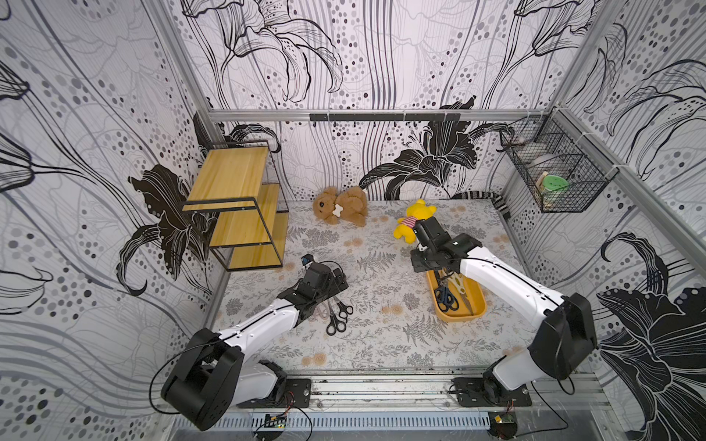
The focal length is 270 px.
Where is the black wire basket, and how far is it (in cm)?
(564, 172), 82.8 cm
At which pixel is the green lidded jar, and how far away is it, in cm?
(552, 182), 81.2 cm
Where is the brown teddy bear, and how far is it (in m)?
(350, 207), 1.080 m
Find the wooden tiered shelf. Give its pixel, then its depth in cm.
(241, 183), 80.8 cm
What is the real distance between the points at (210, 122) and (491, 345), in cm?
119.2
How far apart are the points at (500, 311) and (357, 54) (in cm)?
94.4
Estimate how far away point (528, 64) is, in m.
0.84
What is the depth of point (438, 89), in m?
0.90
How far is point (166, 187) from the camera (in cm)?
76.3
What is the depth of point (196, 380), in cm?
43.6
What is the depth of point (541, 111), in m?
0.92
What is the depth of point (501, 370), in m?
0.62
